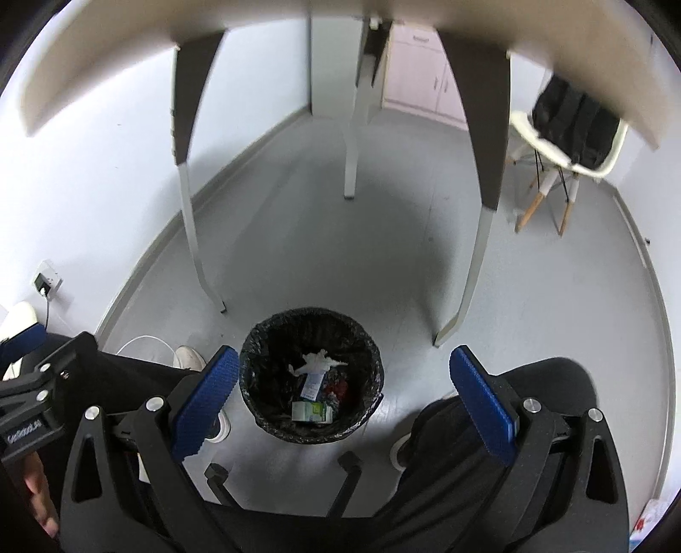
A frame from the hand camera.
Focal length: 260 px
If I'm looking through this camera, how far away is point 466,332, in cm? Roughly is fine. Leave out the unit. 74
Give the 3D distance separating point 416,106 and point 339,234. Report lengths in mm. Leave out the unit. 1323
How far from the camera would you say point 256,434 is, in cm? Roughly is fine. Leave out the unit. 56
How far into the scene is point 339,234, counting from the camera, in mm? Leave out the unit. 923
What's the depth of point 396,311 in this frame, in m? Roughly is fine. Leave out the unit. 0.77
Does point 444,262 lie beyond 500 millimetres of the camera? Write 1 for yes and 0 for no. 1
